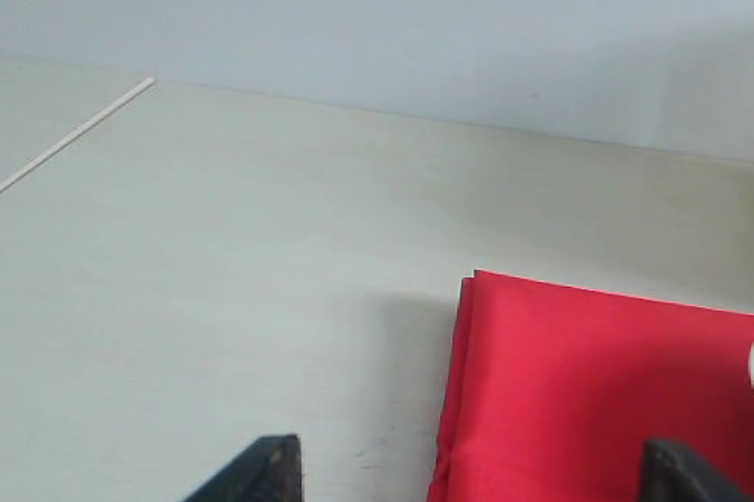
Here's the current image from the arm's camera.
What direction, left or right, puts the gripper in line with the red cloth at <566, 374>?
right

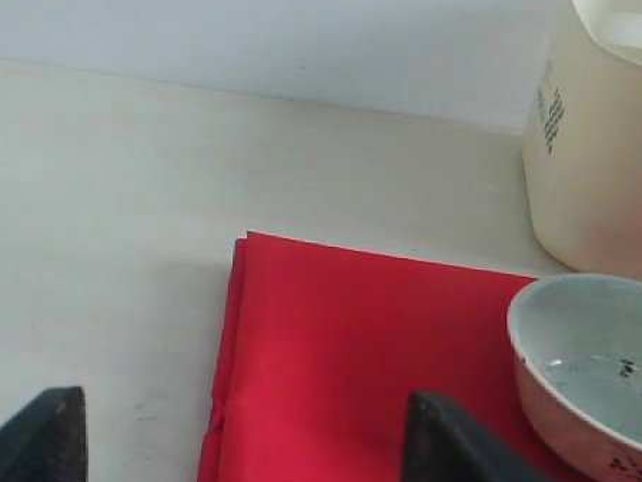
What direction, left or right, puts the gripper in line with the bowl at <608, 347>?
right

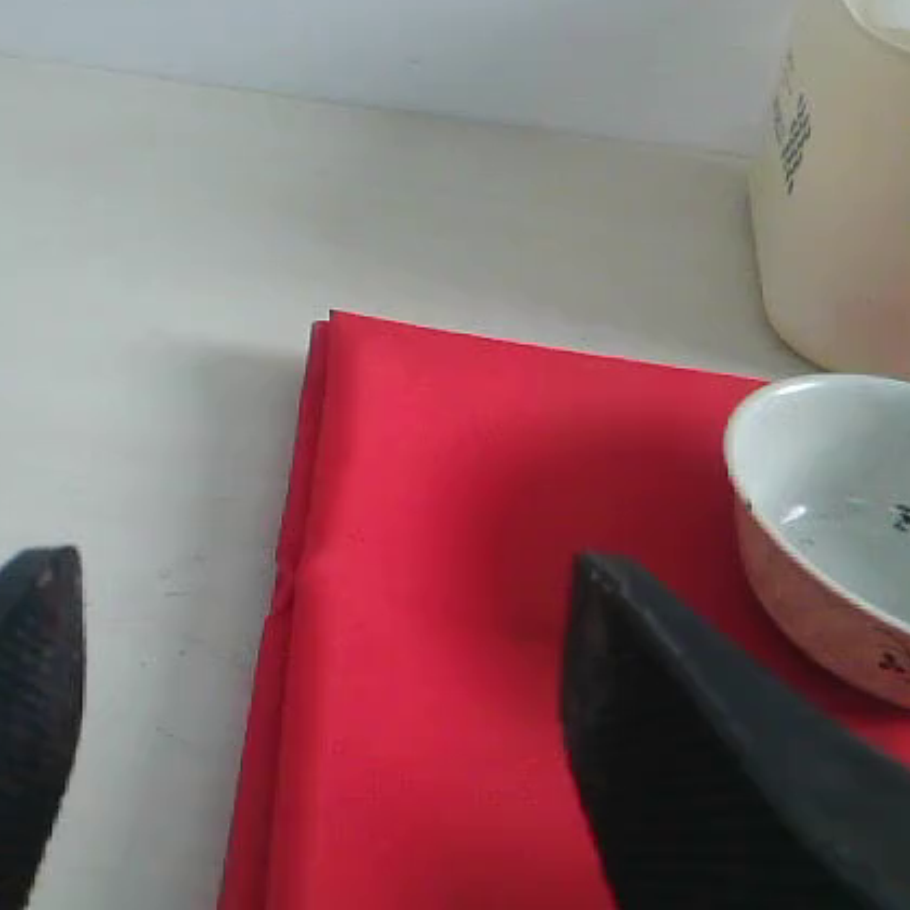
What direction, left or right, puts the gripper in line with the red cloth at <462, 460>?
right

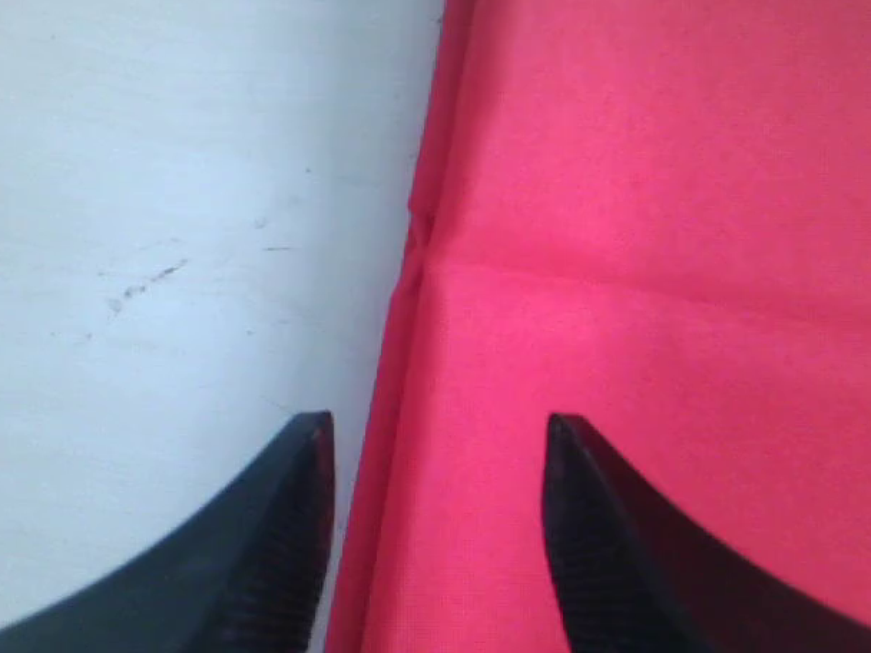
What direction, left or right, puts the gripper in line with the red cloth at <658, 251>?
right

